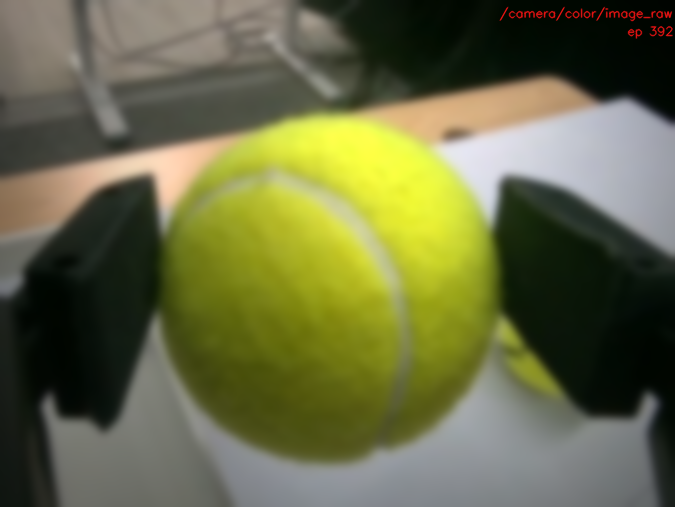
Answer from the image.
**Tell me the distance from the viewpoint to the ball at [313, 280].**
Approximately 8.3 centimetres

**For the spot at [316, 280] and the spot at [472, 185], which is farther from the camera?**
The spot at [472, 185]

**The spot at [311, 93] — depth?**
Approximately 194.3 centimetres

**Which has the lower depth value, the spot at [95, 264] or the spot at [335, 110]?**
The spot at [95, 264]

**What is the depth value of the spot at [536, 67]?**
Approximately 156.0 centimetres

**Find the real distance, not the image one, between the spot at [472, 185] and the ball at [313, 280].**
Approximately 40.6 centimetres

